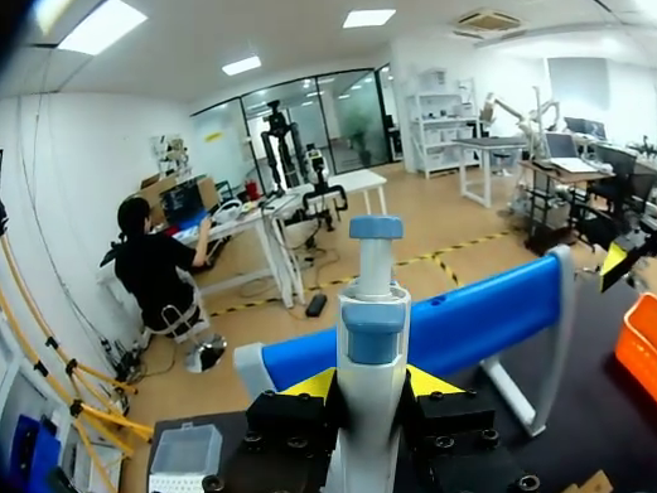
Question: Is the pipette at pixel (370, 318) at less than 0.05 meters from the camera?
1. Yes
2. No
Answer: 2

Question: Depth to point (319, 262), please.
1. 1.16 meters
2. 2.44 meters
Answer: 2

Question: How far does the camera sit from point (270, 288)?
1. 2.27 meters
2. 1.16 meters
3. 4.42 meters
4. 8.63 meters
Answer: 1

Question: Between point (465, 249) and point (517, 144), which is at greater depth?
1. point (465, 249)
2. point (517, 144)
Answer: 2

